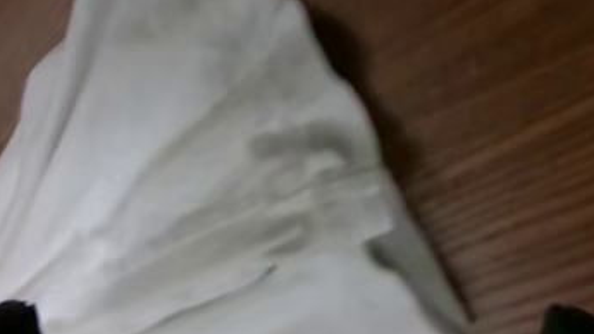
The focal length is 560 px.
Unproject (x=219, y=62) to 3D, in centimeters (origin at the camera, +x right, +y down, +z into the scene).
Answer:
(-3.0, -4.0, 21.4)

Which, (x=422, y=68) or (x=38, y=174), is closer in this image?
(x=422, y=68)

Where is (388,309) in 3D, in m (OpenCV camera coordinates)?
(0.037, 0.057, 0.230)

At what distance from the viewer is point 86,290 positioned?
0.980 feet

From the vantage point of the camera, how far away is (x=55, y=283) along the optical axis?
1.006 ft

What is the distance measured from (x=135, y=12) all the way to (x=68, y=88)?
0.178ft

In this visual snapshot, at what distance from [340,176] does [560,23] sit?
92mm

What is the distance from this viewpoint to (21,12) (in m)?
0.26

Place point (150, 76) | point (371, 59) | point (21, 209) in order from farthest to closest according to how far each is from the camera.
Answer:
point (21, 209)
point (150, 76)
point (371, 59)

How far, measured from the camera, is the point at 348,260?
0.23m

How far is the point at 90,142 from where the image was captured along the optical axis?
259 mm

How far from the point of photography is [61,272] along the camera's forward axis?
302mm

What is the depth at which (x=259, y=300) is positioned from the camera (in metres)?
0.26

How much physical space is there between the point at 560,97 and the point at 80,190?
0.708 feet

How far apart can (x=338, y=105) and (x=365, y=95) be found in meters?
0.01

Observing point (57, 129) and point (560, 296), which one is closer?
point (560, 296)

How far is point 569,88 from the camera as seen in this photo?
6.79 inches

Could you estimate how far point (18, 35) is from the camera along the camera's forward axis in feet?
0.87

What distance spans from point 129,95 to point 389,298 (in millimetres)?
137

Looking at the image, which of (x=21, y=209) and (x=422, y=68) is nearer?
(x=422, y=68)

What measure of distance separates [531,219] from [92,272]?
0.21 m

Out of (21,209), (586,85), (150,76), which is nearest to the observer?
(586,85)

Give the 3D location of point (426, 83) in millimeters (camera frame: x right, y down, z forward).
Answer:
(44, -29, 190)
